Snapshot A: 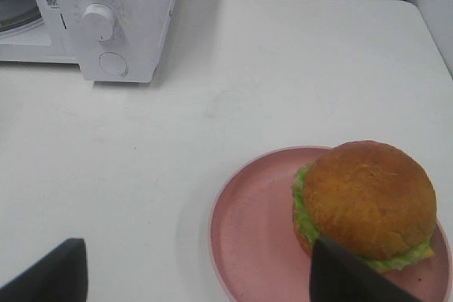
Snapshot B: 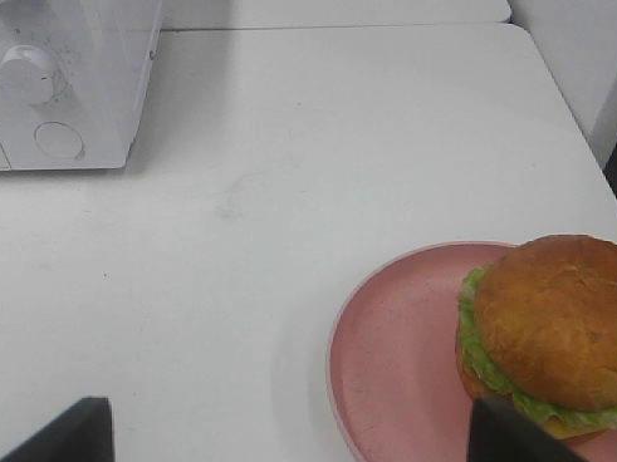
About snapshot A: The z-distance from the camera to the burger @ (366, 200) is 31 cm.
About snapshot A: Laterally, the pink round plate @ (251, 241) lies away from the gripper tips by 5 cm to the right.
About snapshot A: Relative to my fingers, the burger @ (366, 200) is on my right.
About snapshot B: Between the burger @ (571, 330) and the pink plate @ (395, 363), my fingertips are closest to the burger.
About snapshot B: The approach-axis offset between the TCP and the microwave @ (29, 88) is 35 cm.
